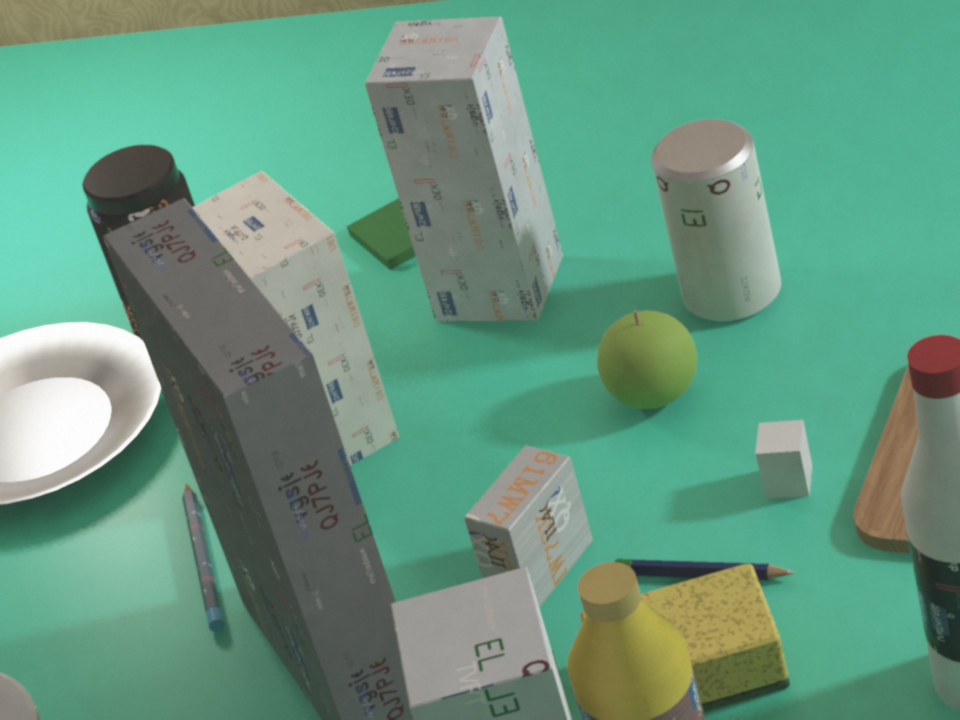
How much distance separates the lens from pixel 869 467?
5.531 feet

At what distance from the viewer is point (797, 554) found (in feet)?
5.383

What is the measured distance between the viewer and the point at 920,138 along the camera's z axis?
1.938m

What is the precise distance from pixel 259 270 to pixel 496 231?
203 mm

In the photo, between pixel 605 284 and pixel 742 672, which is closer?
pixel 742 672

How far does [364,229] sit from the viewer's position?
78.29 inches

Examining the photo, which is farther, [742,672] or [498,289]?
[498,289]

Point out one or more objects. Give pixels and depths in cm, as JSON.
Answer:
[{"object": "box", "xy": [465, 168], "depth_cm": 180.3}]

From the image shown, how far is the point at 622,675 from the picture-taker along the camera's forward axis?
4.620 feet

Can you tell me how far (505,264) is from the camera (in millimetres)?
1848

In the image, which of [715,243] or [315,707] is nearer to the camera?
[315,707]

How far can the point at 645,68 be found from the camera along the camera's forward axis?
208.6 centimetres

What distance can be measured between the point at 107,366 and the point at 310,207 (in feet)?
0.693

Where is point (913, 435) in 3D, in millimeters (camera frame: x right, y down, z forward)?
(264, 46, 1695)

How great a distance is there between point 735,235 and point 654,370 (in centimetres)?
11.1

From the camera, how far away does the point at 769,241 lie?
5.930 ft

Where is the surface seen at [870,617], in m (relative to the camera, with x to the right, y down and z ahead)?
(0.223, 0.147, 1.587)

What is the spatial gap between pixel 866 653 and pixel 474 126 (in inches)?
17.29
